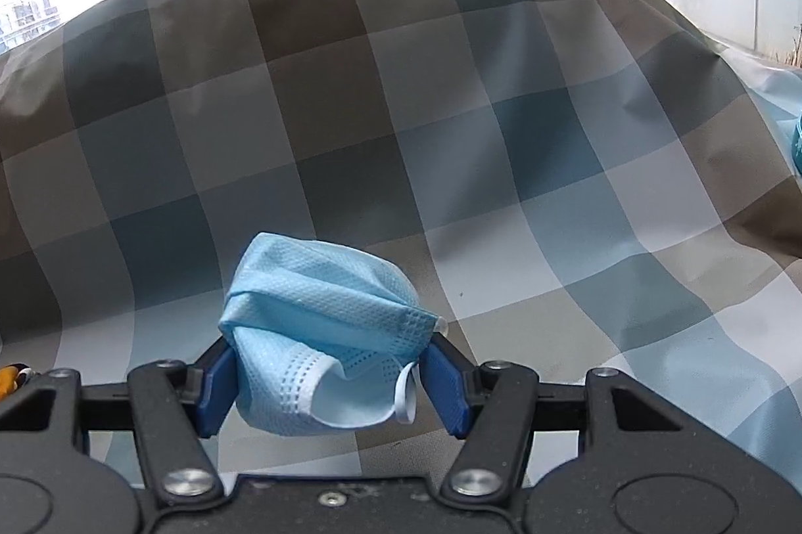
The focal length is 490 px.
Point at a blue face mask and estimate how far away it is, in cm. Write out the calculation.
Position in the image: (328, 330)
Edges: (222, 316), (414, 368)
Apparent span = sqrt((414 - 222)^2 + (368 - 316)^2) = 199 px
Real span: about 5.3 cm
Distance = focal length * real span / apparent span = 490 * 5.3 / 199 = 13.1 cm
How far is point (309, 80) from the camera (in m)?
0.28
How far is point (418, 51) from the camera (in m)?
0.28
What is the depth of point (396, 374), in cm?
12.7
